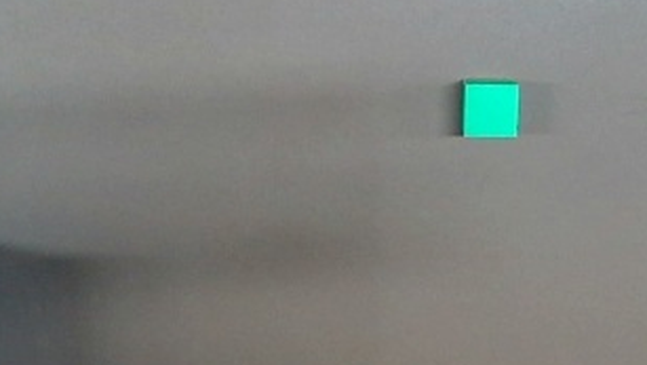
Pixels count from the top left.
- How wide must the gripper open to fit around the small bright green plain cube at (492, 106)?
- 4 centimeters
